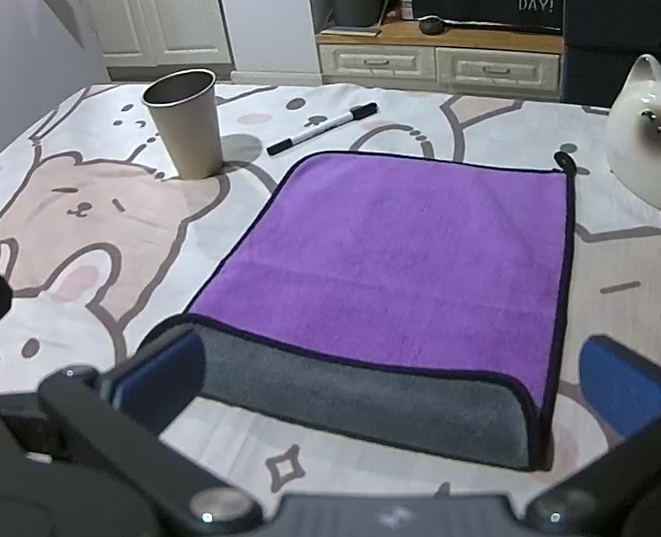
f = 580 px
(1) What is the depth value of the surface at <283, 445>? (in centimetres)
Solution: The camera is 38.1 centimetres from the surface at <283, 445>.
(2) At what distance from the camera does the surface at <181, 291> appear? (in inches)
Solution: Close to 19.9 inches.
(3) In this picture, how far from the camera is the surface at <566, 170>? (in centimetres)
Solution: About 54.7 centimetres from the camera.
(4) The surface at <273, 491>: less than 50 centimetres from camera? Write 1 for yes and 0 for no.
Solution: 1
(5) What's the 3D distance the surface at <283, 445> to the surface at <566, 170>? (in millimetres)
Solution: About 384 millimetres.
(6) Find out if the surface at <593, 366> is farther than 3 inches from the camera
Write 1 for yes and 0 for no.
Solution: 1
